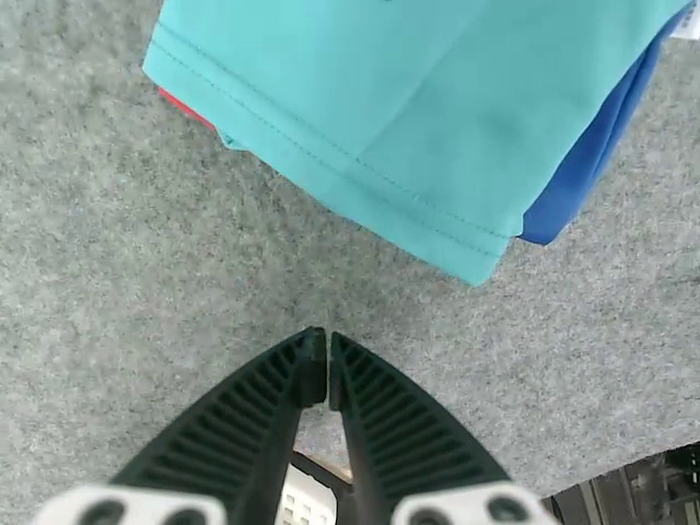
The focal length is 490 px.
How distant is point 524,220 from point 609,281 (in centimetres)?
9.1

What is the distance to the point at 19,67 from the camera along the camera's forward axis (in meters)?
0.205

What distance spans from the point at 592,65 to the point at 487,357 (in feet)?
0.510

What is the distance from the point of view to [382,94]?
149 millimetres

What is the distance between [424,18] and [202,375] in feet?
0.646

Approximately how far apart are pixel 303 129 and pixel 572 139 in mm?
81

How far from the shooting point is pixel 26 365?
0.250 metres

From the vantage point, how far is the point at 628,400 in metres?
0.265

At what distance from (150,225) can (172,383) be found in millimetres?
83

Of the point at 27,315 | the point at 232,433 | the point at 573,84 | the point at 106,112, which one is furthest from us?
the point at 27,315

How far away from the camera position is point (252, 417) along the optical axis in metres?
0.098

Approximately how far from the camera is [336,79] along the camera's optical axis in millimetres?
151

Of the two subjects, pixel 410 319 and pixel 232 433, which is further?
pixel 410 319

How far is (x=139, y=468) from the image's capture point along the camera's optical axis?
81mm

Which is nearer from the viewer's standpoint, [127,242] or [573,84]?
[573,84]

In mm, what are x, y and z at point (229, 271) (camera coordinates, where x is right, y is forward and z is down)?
(-63, 236, 4)

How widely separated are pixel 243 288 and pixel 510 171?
14.2 centimetres

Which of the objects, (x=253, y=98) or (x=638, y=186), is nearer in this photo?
(x=253, y=98)

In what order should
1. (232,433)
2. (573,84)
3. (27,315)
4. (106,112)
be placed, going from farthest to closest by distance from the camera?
(27,315)
(106,112)
(573,84)
(232,433)

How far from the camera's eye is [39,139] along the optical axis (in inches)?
8.48

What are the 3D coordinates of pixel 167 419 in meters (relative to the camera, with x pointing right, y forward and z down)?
(-0.102, 0.261, 0.083)

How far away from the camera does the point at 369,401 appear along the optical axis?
0.104 m

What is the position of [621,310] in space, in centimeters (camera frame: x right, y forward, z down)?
(13.1, 24.8, 2.4)
